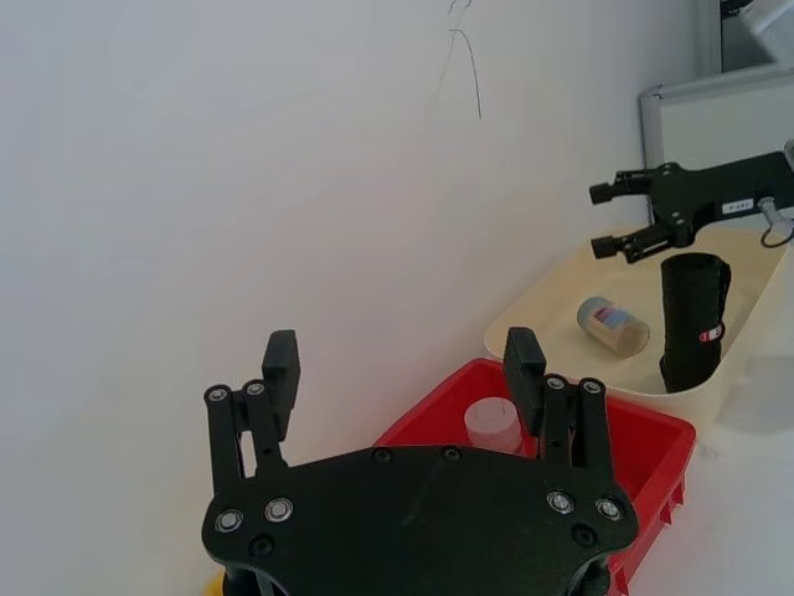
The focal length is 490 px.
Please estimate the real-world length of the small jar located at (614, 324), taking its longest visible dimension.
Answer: Somewhere around 9.2cm.
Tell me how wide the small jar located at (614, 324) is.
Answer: About 5.0cm, judging by the image.
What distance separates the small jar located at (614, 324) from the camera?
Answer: About 58.6cm.
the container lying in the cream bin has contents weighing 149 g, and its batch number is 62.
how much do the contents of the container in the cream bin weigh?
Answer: the contents weigh 149 g.
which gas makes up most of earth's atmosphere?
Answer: nitrogen
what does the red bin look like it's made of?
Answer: it looks like it's made of plastic.
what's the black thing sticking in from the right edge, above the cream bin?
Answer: another robot gripper
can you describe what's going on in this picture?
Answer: a black two-fingered gripper reaches in from the bottom over a pale surface, with a red bin partly behind it. to the right there's a cream bin holding a small container and a dark cylindrical item, and a second black gripper pokes in from the right edge.
